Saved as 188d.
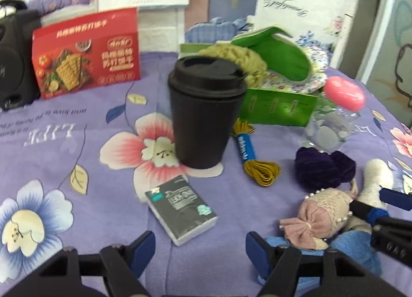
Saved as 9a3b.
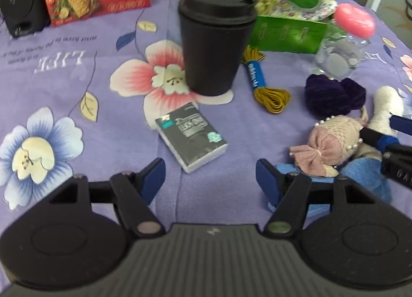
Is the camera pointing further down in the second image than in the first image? yes
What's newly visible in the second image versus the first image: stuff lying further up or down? down
